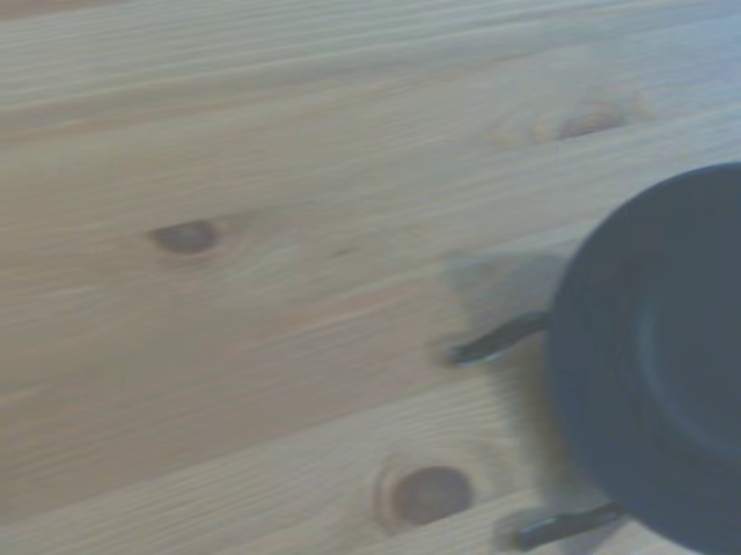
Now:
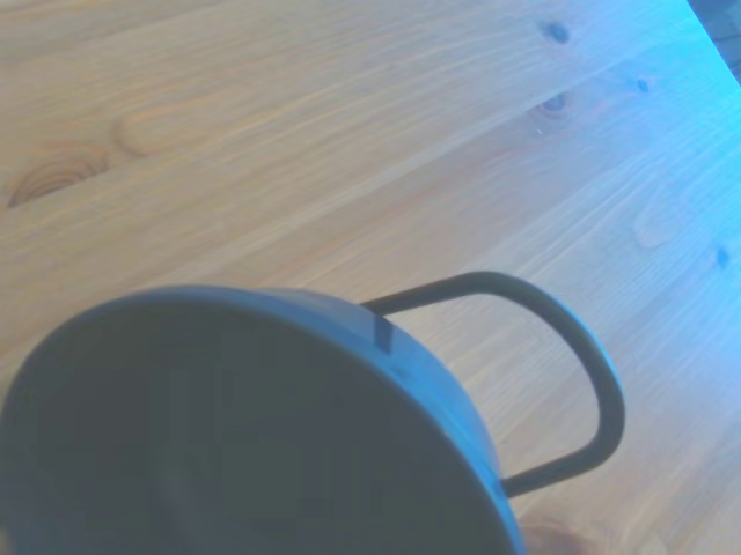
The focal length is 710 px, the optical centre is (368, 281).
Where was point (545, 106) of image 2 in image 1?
out of view
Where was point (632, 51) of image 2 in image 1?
out of view
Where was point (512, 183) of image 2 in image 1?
out of view
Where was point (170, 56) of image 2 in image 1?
[642, 49]
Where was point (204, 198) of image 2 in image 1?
[653, 154]
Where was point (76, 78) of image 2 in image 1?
[577, 59]
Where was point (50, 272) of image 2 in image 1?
[545, 186]
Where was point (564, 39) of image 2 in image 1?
out of view
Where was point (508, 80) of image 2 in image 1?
out of view
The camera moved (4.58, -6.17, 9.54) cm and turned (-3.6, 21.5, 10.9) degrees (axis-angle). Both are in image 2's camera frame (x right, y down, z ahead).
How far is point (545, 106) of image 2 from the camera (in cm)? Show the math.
Same point in image 1: out of view, so can't triangulate
Depth ≈ 35.0 cm
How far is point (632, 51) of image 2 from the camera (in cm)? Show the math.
Same point in image 1: out of view, so can't triangulate
Depth ≈ 39.5 cm
